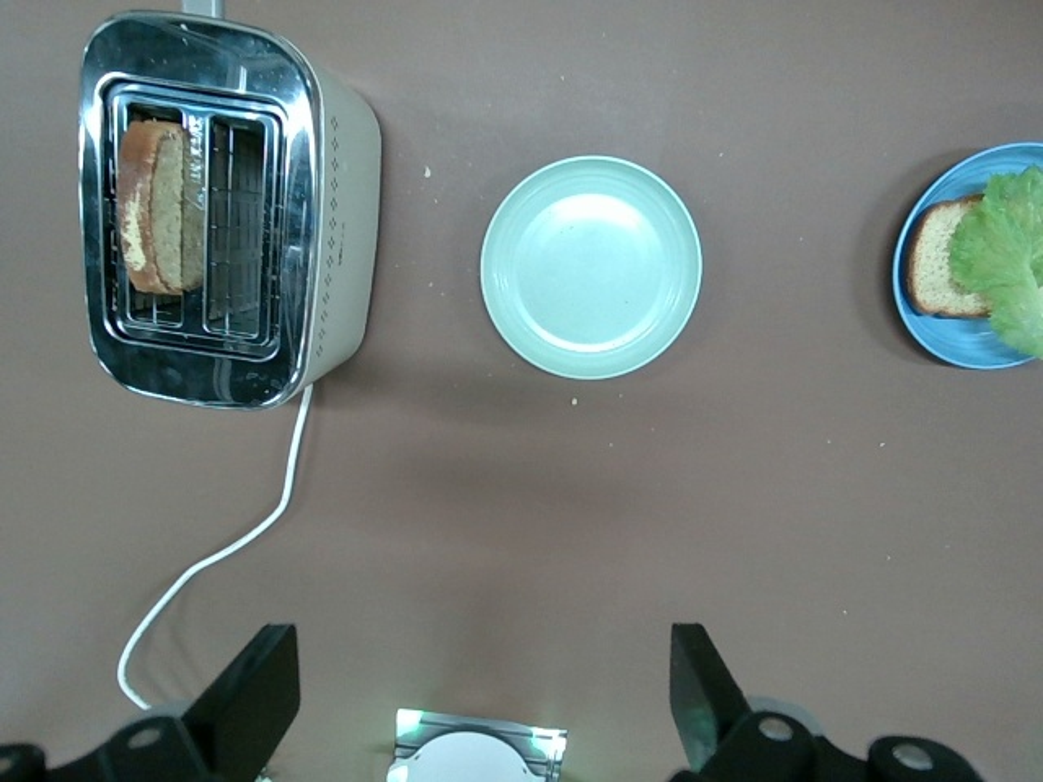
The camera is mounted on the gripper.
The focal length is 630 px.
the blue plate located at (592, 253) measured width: 199 millimetres
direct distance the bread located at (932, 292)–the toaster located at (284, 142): 556 millimetres
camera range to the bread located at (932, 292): 571 millimetres
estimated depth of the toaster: 396 millimetres
